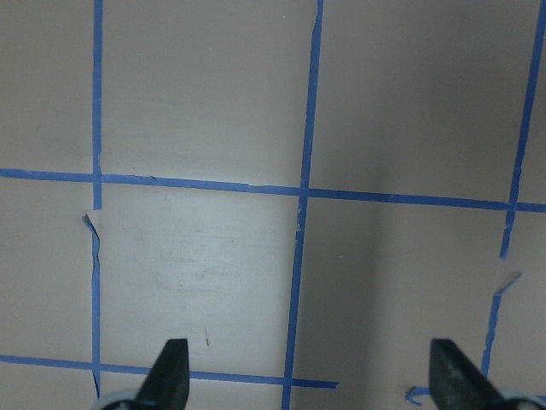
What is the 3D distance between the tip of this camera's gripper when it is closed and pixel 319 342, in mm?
345

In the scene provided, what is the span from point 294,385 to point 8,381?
0.37 metres

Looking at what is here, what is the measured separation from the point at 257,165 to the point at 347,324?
22.1 centimetres

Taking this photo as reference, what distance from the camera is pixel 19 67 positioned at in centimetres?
44.2

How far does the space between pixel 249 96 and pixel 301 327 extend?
28.0cm

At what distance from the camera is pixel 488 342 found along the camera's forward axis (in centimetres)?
48.1

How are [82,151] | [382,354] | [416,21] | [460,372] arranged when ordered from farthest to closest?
[382,354] → [82,151] → [416,21] → [460,372]

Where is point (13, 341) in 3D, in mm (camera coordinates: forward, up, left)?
(492, -172, 331)

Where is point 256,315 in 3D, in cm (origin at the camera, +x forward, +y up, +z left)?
(48.1, -13.6, 2.5)

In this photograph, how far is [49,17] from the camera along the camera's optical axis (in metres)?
0.43

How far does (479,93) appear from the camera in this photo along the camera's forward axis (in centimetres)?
43.8

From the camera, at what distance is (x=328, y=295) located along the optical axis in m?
0.48

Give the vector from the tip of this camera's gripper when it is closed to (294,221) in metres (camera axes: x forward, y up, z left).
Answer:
(0.302, 0.038, -0.009)

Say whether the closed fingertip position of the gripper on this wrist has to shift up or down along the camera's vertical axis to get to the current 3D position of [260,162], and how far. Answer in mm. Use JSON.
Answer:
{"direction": "up", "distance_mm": 106}

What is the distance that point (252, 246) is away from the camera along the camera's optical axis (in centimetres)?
46.8

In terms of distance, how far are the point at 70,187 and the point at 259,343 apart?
293mm

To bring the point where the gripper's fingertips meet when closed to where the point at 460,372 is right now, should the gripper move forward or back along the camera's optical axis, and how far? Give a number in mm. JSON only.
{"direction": "back", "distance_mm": 39}

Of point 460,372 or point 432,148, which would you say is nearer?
point 460,372

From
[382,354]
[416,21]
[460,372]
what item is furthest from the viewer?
[382,354]

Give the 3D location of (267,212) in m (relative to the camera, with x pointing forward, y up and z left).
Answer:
(0.462, -0.009, 0.011)

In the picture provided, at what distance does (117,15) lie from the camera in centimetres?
43.2

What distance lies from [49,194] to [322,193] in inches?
12.61

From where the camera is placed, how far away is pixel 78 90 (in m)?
0.45

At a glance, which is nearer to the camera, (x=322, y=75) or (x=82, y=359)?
(x=322, y=75)

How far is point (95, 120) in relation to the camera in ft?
1.48

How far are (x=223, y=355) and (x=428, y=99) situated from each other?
38.8 cm
